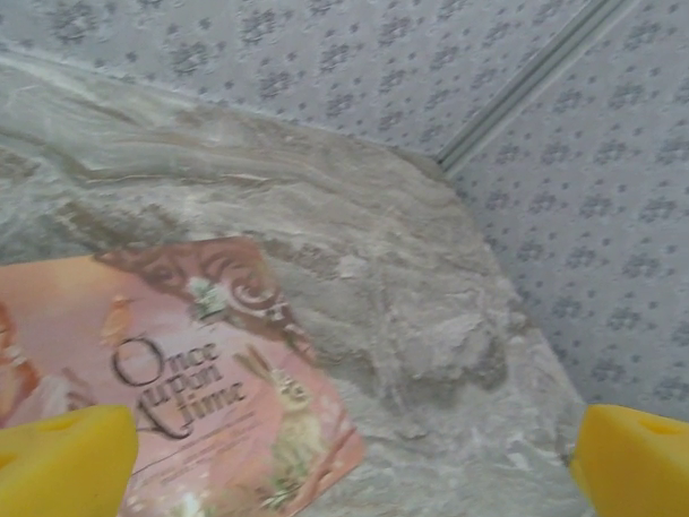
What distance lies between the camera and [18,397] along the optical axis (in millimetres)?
195

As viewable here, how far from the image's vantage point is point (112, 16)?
43.9 centimetres

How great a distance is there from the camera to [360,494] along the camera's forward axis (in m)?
0.361

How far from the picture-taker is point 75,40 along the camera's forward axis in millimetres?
444

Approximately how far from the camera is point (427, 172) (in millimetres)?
801

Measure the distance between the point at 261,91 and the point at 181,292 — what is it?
397 mm

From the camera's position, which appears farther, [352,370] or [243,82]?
[243,82]

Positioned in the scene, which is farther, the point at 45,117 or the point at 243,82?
the point at 243,82

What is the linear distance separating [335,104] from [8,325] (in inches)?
21.43

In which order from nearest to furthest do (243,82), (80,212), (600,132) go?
(80,212)
(243,82)
(600,132)

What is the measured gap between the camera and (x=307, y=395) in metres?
0.282

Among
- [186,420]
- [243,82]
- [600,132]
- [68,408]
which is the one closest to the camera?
[68,408]

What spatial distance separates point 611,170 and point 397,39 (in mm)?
398

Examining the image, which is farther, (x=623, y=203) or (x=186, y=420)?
(x=623, y=203)

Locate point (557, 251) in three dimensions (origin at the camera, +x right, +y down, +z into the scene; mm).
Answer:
(367, -12, 759)

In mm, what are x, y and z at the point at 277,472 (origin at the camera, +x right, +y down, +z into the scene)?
(-37, 118, 243)

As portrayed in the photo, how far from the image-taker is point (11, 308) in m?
0.213

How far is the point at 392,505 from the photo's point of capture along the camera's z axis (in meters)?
0.372

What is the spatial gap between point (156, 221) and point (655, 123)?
2.309 ft

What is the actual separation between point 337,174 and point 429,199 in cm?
19.6

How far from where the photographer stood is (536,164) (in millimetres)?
786

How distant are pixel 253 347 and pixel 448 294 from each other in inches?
15.24

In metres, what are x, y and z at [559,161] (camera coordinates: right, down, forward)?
(0.370, -0.167, 0.756)
